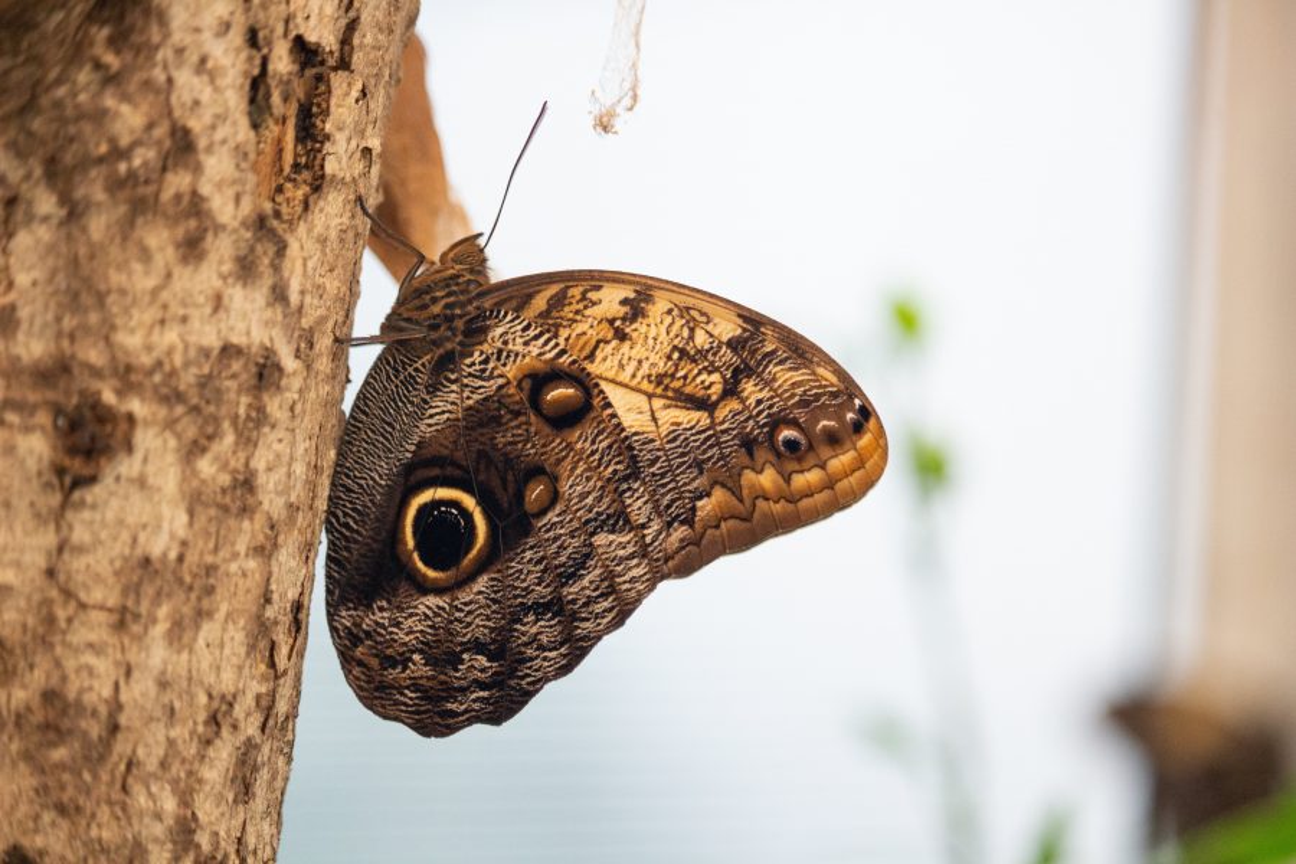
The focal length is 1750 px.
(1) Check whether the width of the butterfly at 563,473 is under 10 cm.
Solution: Yes.
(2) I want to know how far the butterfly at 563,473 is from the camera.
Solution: 23.1 cm.
